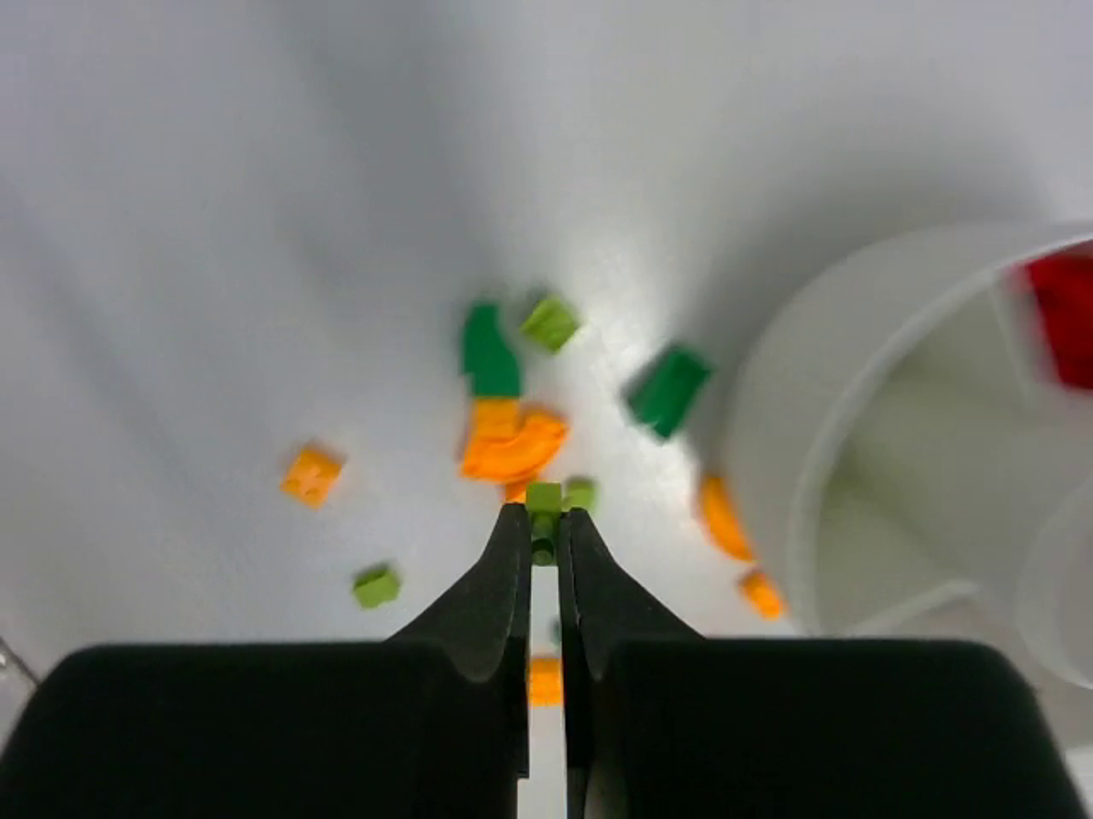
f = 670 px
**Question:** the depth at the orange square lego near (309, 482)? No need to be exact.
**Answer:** 25 cm

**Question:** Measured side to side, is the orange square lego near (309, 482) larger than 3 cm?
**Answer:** no

